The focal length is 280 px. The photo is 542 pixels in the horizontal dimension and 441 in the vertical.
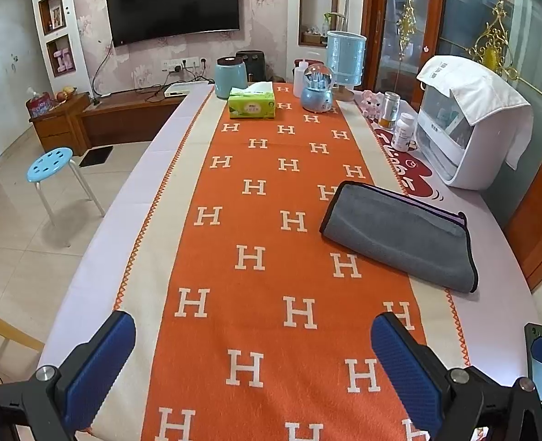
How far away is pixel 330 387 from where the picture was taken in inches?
11.67

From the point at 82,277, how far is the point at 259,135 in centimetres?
53.7

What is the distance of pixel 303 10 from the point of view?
68.72 inches

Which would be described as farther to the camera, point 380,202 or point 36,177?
point 36,177

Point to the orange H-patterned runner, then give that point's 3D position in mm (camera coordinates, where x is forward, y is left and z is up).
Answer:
(270, 271), at (419, 1, -76)

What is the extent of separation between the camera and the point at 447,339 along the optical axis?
33.7 cm

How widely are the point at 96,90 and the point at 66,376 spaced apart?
296.3cm

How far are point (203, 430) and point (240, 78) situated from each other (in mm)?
942

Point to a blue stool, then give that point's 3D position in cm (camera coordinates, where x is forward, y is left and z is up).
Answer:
(53, 164), at (115.8, 115.5, 32.1)

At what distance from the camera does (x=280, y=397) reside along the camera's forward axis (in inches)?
11.27

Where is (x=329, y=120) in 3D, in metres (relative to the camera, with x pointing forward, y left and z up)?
(0.807, -0.181, 0.302)

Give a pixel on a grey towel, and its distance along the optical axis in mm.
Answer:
[403, 237], 469 mm

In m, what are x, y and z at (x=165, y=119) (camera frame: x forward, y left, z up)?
(2.047, 0.827, 0.816)

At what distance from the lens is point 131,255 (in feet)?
1.405

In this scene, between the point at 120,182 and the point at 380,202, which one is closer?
the point at 380,202

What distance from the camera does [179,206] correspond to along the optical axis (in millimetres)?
515

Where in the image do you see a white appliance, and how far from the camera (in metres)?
(467, 129), 0.497 metres

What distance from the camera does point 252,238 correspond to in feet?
1.526

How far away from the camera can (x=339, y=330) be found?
1.159ft

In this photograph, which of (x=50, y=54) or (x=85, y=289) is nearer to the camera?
(x=85, y=289)

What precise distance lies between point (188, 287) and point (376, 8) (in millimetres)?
1780

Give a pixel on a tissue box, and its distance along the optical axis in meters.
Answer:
(252, 104), 0.760 meters
